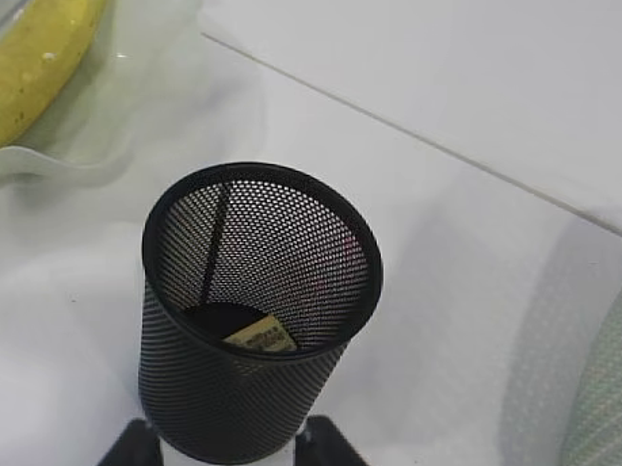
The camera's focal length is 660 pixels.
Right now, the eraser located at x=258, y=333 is 18.7 cm from the gripper tips.
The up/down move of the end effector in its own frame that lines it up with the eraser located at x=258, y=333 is 6.9 cm down.
